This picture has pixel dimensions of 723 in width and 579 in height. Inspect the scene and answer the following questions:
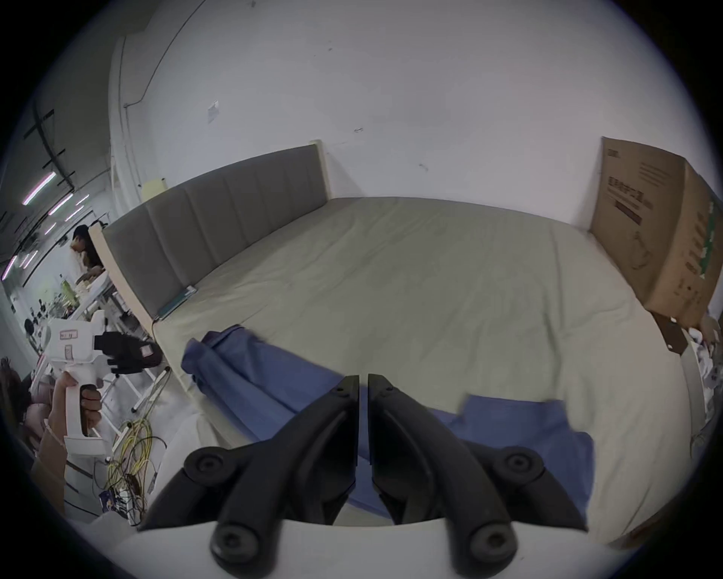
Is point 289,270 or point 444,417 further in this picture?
point 289,270

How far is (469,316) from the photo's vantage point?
1.220 ft

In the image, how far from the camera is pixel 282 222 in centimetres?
94.7

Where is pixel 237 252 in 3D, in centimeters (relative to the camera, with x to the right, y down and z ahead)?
(-50.1, -15.0, 76.3)

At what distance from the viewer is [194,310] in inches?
19.90

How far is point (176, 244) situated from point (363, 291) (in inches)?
25.27

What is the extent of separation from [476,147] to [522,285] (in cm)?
74.4

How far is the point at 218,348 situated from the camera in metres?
0.361

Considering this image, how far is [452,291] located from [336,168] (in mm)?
1052

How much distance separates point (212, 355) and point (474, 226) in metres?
0.846

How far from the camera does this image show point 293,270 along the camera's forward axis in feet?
1.944

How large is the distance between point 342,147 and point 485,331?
45.59 inches

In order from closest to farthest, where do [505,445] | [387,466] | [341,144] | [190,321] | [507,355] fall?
[387,466]
[505,445]
[507,355]
[190,321]
[341,144]

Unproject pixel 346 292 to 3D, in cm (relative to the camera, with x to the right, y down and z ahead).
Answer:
(-3.4, 0.6, 47.9)

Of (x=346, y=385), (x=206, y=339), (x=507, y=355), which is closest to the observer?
(x=346, y=385)

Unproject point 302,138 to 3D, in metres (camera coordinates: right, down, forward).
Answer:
(-0.363, -0.929, 1.071)

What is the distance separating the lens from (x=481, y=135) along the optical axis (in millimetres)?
700

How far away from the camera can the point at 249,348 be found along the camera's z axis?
0.353m

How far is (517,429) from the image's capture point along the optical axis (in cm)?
19.5

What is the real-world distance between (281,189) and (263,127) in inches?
29.65

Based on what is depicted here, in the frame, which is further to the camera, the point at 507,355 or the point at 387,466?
the point at 507,355

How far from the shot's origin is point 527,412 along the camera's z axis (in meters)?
0.207

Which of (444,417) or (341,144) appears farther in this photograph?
(341,144)
